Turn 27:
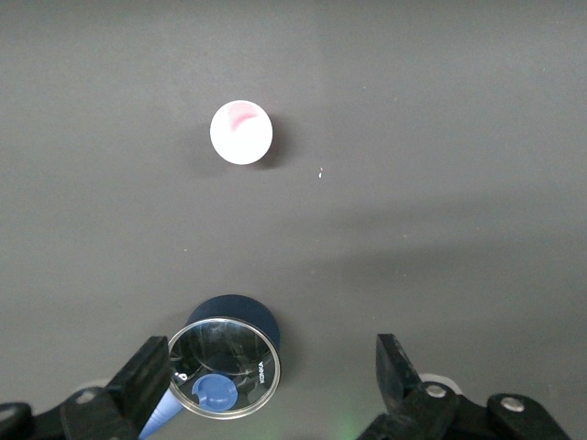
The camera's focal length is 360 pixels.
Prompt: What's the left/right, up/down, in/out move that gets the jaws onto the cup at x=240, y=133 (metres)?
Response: The hand-frame displacement from the fingertips to the cup at x=240, y=133 is 0.065m to the left, 0.156m up and 0.326m forward.

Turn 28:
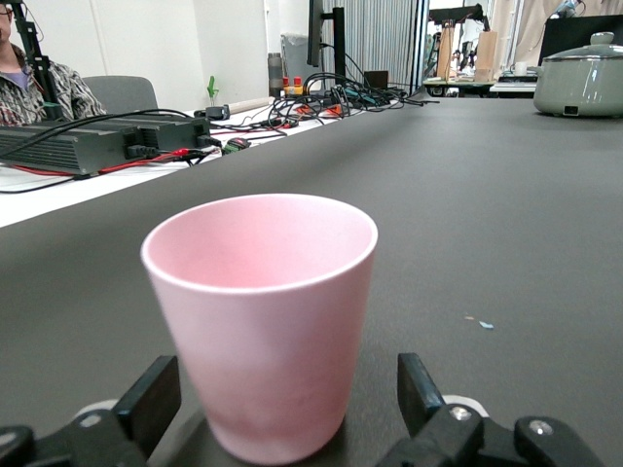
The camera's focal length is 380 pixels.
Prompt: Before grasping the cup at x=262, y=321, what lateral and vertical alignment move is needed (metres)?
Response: In its own frame, the gripper should go toward the cup at x=262, y=321 by 0.003m to the left and 0.047m up.

